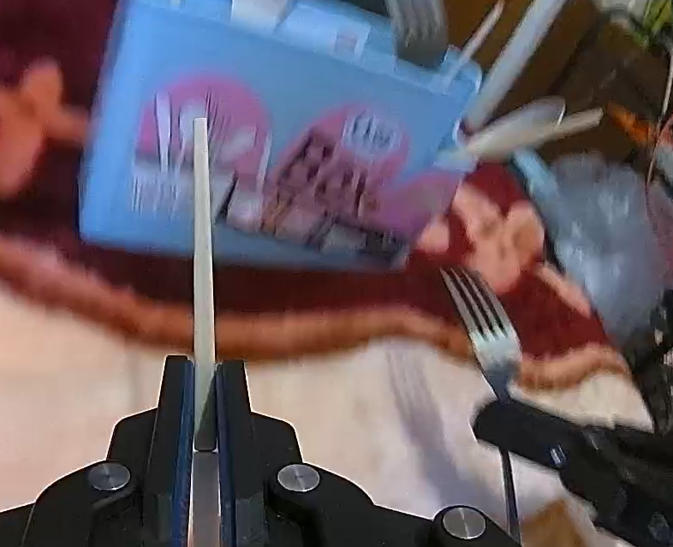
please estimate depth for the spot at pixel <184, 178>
Roughly 20.6 cm.
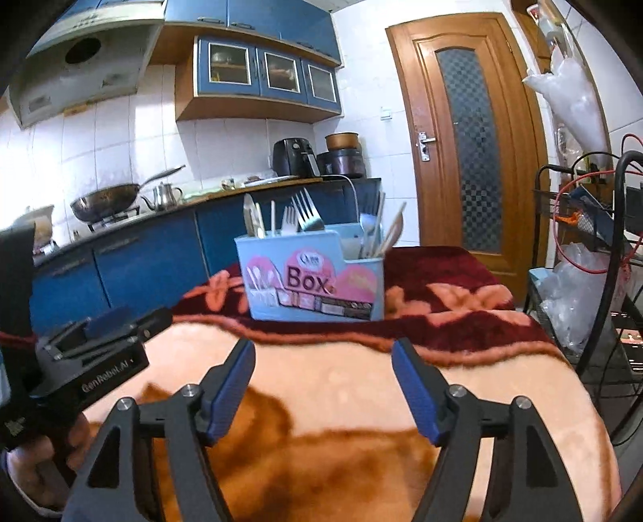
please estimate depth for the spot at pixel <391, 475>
Roughly 11.2 cm.
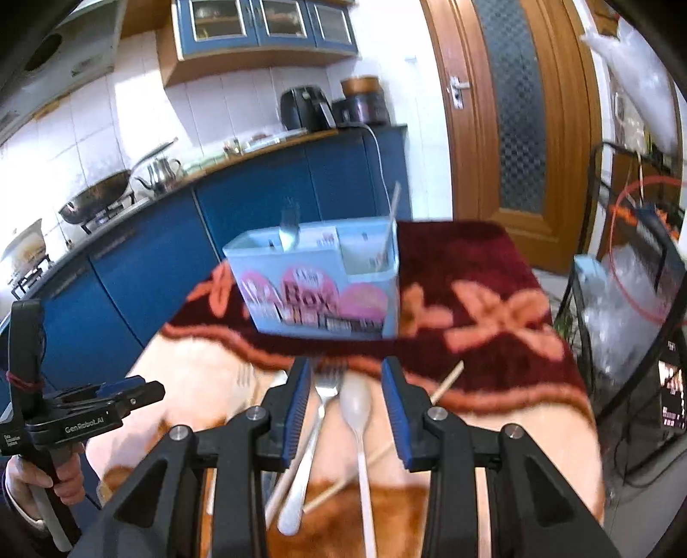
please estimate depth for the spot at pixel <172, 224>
Roughly 63.9 cm.
